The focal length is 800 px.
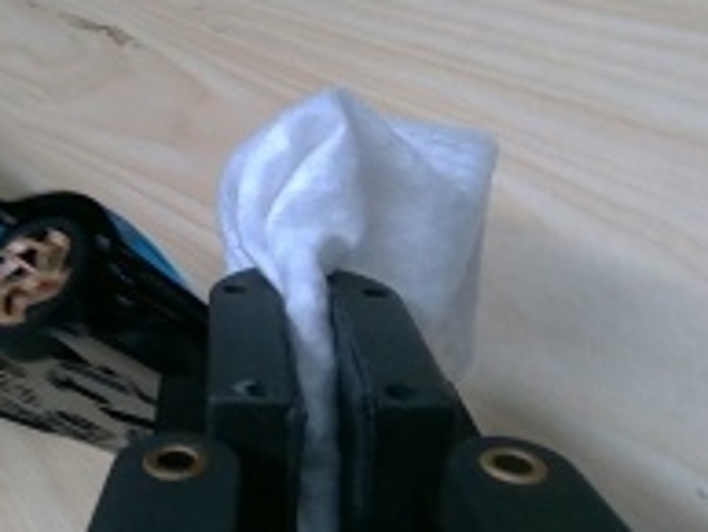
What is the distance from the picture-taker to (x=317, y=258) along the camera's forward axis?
9.8cm

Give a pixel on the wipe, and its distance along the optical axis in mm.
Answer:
(387, 192), 107 mm

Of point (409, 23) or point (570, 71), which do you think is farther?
point (409, 23)

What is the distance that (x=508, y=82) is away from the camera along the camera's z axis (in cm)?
19.6

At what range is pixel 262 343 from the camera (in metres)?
0.083

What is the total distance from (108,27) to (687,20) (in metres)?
0.195

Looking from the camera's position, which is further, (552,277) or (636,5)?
(636,5)

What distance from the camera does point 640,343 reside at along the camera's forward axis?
5.79 inches

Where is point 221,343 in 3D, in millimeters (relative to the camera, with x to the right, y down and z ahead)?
(-14, 8, 82)

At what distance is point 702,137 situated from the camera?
6.63 inches

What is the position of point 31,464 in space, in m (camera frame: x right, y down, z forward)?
(-0.076, 0.047, 0.177)

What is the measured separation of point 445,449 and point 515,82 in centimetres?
13.9

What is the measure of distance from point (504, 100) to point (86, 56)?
0.165 meters

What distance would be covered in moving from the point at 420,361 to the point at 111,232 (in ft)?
0.186

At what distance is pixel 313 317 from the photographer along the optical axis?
9.3cm

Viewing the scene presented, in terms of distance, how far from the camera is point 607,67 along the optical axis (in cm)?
18.8

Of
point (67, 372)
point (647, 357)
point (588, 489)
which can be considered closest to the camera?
point (588, 489)

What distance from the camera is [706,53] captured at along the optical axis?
0.180 m
